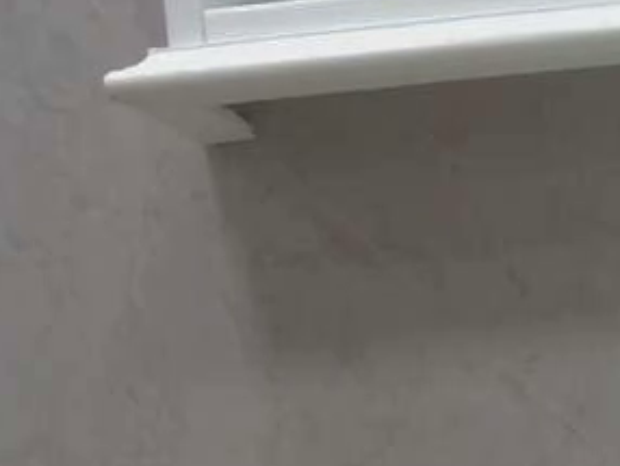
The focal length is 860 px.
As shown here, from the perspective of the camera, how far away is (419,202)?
0.486 meters

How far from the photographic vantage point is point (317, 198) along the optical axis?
1.635ft

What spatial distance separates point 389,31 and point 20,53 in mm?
260

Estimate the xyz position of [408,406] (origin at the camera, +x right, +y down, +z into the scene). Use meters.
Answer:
(0.056, 0.099, 0.481)

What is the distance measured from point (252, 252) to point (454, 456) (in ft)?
0.542

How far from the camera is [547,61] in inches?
14.51

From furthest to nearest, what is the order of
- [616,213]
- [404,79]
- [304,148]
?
1. [304,148]
2. [616,213]
3. [404,79]

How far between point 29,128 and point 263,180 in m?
0.145

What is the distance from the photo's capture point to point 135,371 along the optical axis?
0.515 m

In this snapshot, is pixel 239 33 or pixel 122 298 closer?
pixel 239 33

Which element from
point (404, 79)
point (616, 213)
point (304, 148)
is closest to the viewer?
point (404, 79)

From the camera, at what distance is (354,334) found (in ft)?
1.607

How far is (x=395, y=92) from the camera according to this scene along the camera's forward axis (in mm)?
492

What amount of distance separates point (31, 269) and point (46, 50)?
129mm

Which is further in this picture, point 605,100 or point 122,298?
point 122,298

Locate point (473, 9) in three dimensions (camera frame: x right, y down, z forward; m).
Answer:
(0.073, -0.099, 0.379)

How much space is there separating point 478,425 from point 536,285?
0.286 feet

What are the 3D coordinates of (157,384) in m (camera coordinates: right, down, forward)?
(-0.088, 0.089, 0.512)

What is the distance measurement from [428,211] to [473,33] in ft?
0.455

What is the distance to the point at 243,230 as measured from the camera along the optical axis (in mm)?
506

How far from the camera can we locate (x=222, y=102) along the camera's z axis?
39.9cm

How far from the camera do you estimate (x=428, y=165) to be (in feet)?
1.596

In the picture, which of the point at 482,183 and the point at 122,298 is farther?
the point at 122,298
